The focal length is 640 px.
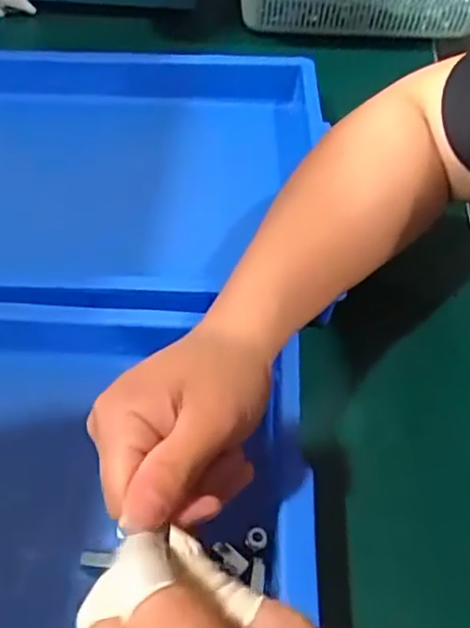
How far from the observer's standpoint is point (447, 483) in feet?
1.318

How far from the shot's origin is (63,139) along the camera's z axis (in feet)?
2.136

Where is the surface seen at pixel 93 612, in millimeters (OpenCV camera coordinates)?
(-51, 107, 228)

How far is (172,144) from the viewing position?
2.198 ft

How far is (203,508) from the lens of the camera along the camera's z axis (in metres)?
0.285

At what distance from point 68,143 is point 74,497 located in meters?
0.409

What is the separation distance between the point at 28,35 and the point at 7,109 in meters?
0.180

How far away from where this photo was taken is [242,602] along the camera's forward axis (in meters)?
0.249

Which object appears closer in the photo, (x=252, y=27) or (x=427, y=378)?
(x=427, y=378)

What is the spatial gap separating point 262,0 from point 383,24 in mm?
130

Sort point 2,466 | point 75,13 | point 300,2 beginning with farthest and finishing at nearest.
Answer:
point 75,13
point 300,2
point 2,466

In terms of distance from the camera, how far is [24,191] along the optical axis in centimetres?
70.0

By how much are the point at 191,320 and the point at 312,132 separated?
32.3 centimetres

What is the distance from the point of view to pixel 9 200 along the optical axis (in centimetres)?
70.8

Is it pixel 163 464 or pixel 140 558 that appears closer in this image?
pixel 140 558

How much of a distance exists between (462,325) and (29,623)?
328 millimetres

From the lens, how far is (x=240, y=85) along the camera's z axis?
0.597 metres

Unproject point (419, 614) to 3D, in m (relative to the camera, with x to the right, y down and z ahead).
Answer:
(0.103, 0.167, 0.362)

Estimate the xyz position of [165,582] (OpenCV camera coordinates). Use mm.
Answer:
(-23, 89, 213)

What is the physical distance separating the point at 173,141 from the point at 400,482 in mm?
420

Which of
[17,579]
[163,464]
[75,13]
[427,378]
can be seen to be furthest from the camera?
[75,13]

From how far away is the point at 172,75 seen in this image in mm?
590

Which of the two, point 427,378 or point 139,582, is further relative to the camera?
point 427,378
